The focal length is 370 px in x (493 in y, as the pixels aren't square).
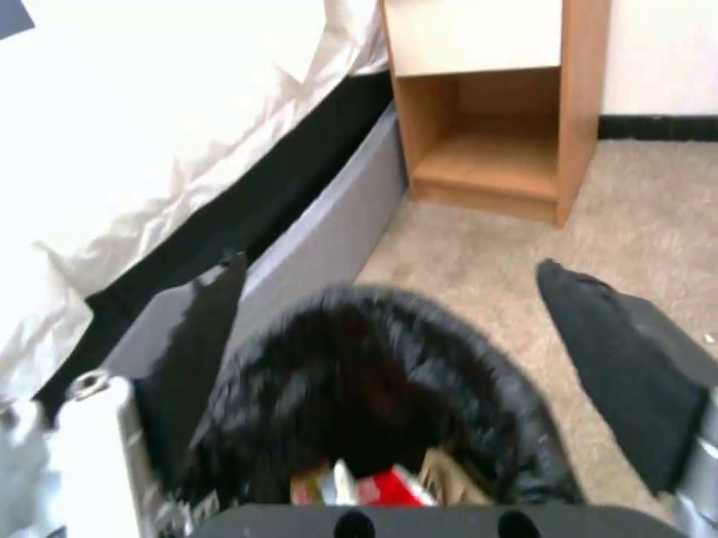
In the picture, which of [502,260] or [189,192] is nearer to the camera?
[189,192]

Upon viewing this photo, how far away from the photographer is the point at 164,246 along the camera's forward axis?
1.953 feet

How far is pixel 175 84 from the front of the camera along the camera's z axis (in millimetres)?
545

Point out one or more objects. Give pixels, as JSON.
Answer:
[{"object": "bin", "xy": [464, 358]}, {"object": "red wrapper", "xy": [385, 486]}]

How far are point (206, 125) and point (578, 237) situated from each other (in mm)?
750

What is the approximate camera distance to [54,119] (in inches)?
17.69

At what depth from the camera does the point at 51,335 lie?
0.461 meters

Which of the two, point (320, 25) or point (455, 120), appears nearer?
point (320, 25)

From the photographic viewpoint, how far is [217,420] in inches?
11.43

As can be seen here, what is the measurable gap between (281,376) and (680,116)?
102.1 centimetres

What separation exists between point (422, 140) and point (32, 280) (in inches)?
33.37

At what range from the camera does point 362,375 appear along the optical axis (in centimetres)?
34.7

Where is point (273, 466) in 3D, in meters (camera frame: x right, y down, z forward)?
(-0.080, 0.136, 0.334)

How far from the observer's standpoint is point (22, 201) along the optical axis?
42.3 cm

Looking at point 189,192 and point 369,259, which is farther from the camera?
point 369,259

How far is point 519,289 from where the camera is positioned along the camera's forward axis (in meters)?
0.738

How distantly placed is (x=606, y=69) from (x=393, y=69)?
0.527 meters

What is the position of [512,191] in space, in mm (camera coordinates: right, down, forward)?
(355, -137, 849)
